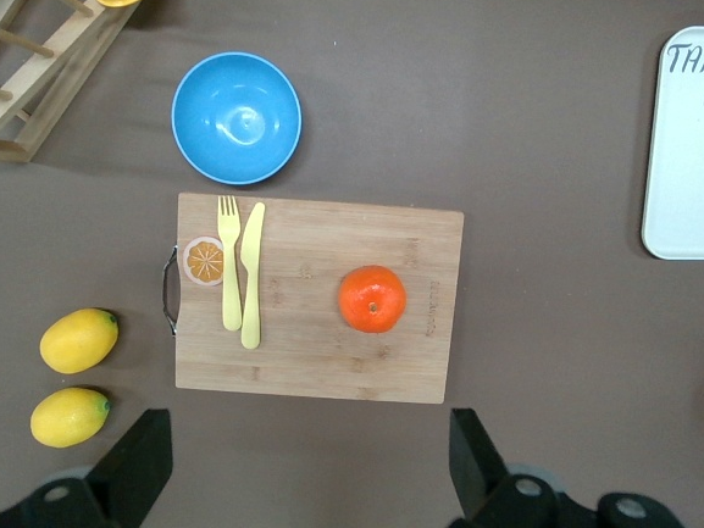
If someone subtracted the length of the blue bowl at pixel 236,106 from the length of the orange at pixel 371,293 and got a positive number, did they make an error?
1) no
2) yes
2
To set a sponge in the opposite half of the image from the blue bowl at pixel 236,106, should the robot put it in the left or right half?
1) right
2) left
1
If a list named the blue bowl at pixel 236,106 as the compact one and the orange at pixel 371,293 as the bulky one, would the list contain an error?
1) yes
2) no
1
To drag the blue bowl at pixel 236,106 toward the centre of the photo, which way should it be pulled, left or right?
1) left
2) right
2
